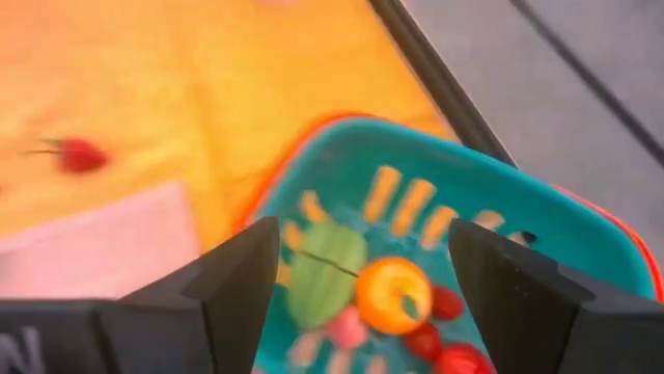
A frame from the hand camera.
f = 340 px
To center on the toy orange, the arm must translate right.
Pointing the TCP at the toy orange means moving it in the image down.
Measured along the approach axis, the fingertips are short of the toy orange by 10 centimetres.
